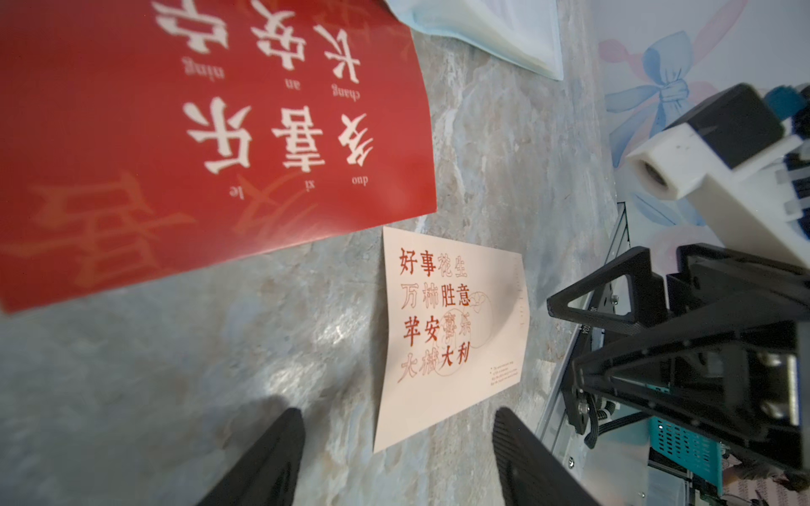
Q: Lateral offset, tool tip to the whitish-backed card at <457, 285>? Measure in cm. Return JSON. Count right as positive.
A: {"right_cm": 3.3}
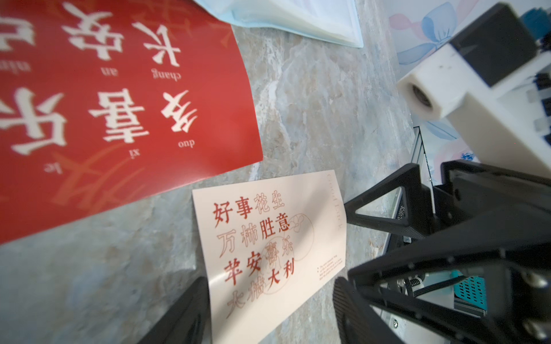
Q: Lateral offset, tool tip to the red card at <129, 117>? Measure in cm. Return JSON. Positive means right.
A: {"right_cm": -6.0}
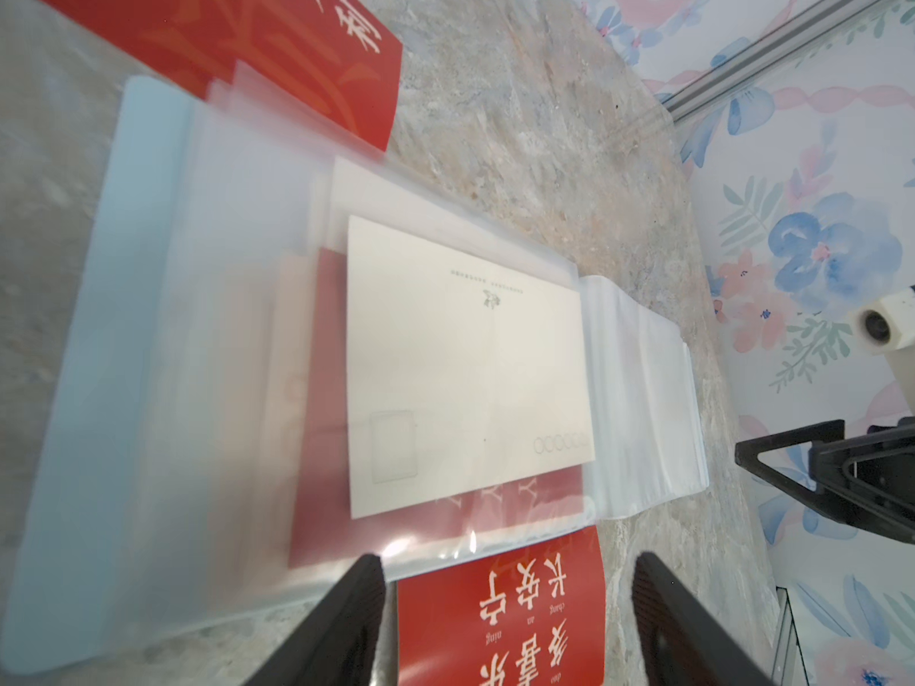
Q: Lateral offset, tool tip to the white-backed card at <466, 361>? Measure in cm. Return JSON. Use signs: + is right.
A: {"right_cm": -1.8}
